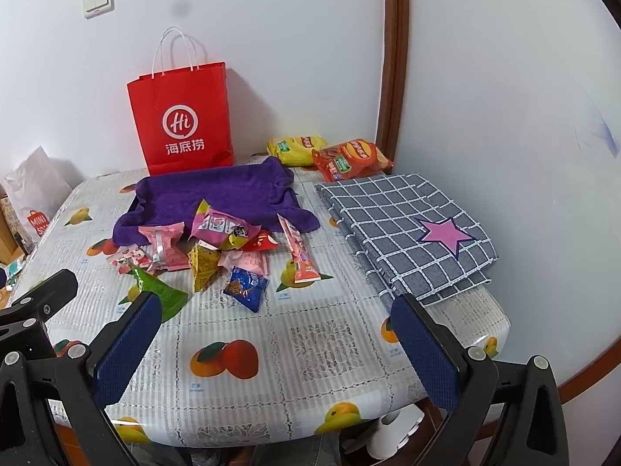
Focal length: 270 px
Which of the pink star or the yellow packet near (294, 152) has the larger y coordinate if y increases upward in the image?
the yellow packet

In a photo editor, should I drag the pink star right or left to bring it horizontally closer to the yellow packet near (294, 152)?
left

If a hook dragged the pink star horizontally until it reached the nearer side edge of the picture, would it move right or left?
right

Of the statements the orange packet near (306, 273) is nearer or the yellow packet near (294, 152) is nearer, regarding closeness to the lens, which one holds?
the orange packet is nearer

